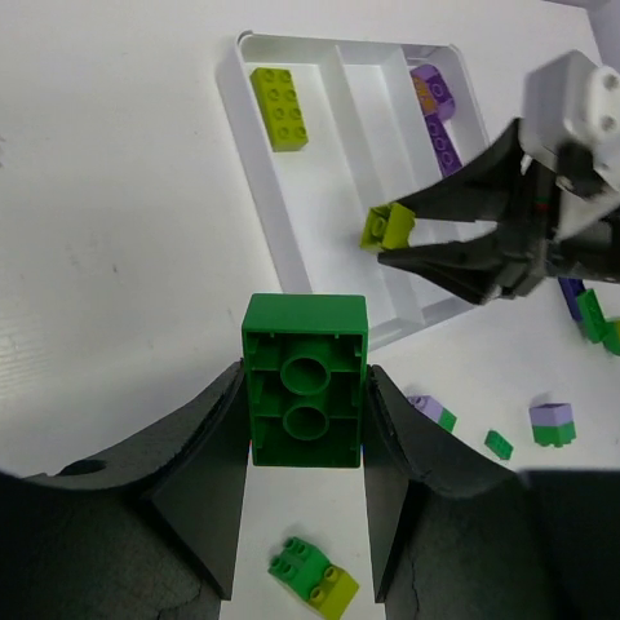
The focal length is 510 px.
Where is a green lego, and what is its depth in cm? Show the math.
Position in the image: (273, 84)
Endpoints: (268, 67), (290, 150)
Span in the image = √((290 - 268)² + (150 - 67)²) = 86 px
True span ≈ 6.7 cm
Depth = focal length · true span / span in the image = 510 · 6.7 / 86 = 39.7 cm
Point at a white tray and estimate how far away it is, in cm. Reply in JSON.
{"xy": [368, 155], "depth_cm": 44.1}
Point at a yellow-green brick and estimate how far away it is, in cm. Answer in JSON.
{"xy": [331, 597], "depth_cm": 34.4}
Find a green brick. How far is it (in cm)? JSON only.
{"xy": [390, 222], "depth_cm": 35.0}
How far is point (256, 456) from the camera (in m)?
0.145
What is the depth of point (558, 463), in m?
0.577
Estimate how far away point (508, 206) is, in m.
0.324
